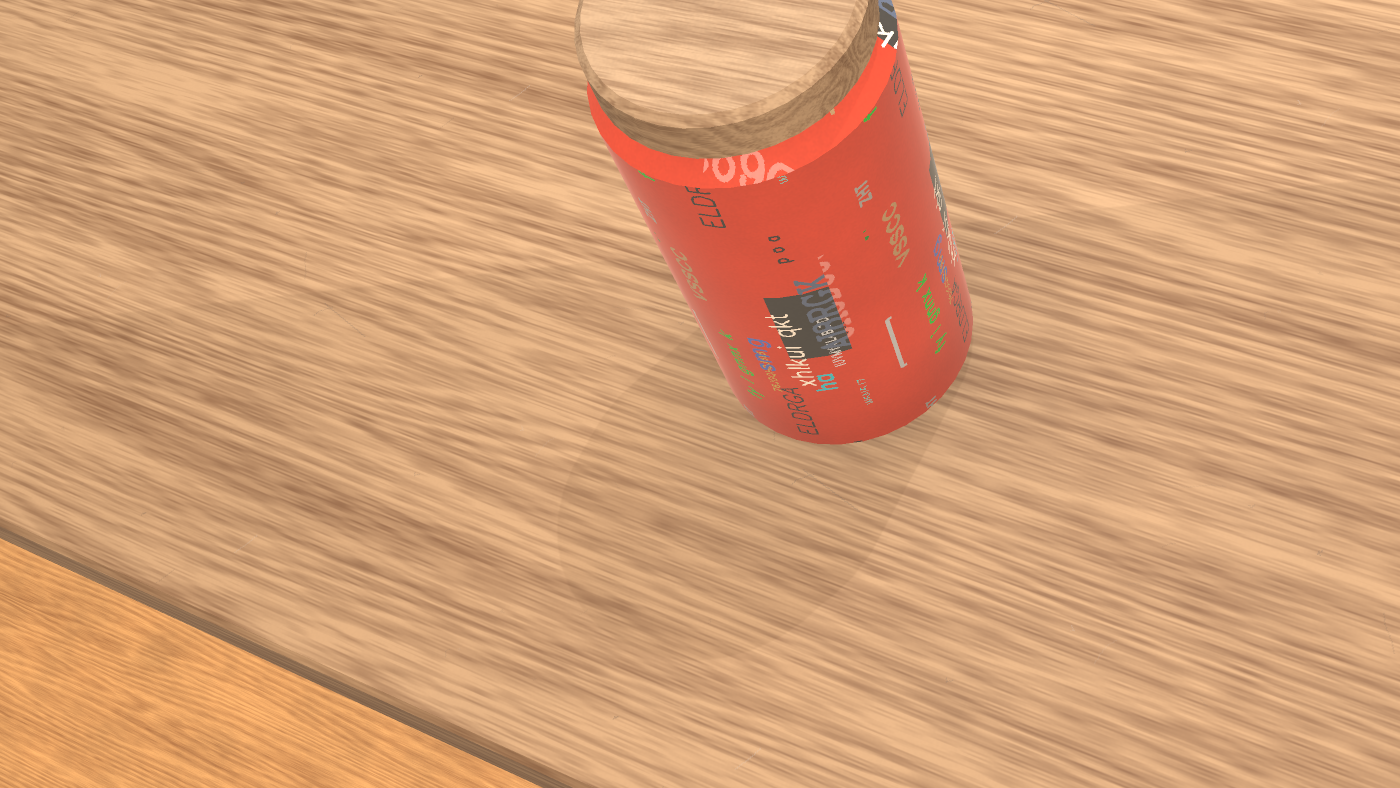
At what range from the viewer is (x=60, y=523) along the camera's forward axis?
56.8 centimetres

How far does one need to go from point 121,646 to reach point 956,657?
3.638 feet

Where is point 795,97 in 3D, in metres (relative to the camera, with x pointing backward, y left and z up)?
(-0.384, -0.020, 0.061)

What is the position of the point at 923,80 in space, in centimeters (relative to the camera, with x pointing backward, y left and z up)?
(-56.2, -6.7, 9.4)

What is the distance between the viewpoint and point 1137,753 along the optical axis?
45.0 cm

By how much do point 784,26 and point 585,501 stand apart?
0.582ft

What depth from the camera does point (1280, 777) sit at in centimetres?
43.9

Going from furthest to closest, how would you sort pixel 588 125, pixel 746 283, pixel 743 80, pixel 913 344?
pixel 588 125
pixel 913 344
pixel 746 283
pixel 743 80

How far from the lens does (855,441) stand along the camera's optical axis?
503mm

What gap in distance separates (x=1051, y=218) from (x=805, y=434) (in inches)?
3.80

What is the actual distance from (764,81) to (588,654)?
18.2cm

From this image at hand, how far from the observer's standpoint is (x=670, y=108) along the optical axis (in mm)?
389

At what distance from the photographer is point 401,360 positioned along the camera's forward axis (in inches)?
22.18

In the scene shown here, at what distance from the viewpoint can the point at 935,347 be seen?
1.590ft

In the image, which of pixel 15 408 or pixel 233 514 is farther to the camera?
pixel 15 408

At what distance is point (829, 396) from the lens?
1.578ft

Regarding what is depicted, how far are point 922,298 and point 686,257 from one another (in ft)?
0.214

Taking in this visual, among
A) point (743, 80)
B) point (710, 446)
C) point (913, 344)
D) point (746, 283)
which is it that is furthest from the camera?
point (710, 446)

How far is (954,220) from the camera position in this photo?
0.536 meters

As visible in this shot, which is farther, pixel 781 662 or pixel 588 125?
pixel 588 125

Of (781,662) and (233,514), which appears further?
(233,514)

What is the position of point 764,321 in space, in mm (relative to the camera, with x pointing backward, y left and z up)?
(-450, -16, 17)

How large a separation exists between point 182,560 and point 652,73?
0.241 metres
